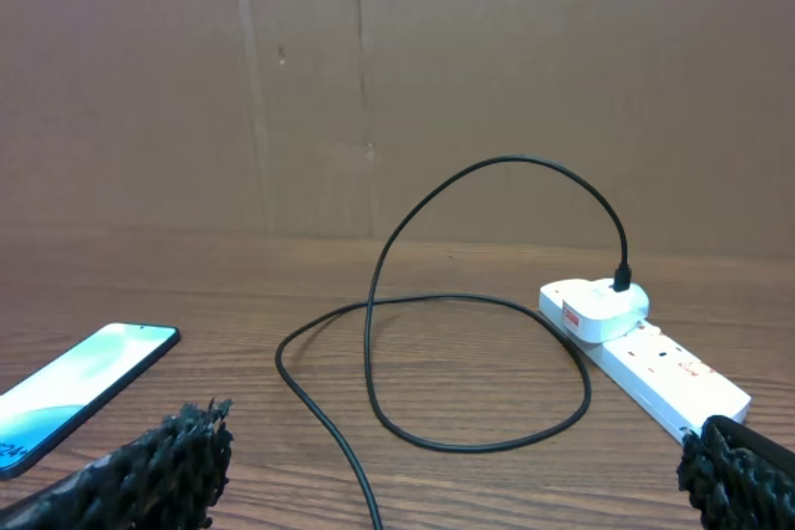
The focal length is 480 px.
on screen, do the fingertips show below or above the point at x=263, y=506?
The fingertips appear above the point at x=263, y=506 in the photo.
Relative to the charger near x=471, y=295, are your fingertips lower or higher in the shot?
The fingertips are lower in the shot.
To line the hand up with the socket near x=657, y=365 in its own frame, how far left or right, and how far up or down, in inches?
To center the socket near x=657, y=365 on the tool axis, the gripper moves 5.7 in to the right and 6.0 in down.
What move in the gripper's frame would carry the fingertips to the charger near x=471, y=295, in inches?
The fingertips will meet the charger near x=471, y=295 after a gripper-frame move of 0.1 in to the right, 6.7 in down and 14.8 in forward.
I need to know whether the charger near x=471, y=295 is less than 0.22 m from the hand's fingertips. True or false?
False
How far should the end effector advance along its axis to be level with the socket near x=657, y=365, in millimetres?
Close to 228 mm.
